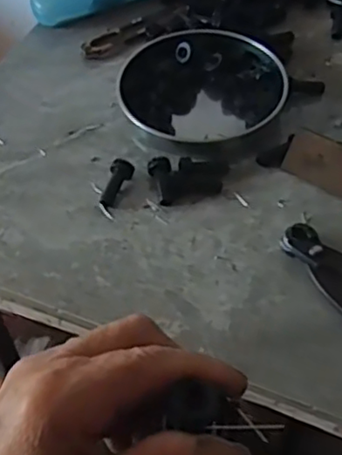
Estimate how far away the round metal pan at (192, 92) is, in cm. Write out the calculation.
Edges: (116, 92), (289, 92)
Physical size ≈ 14.6 cm
Size in pixels = 289 − 116 = 173 px
Focal length ≈ 630 px
Depth = focal length × physical size / size in pixels = 630 × 14.6 / 173 = 53.2 cm
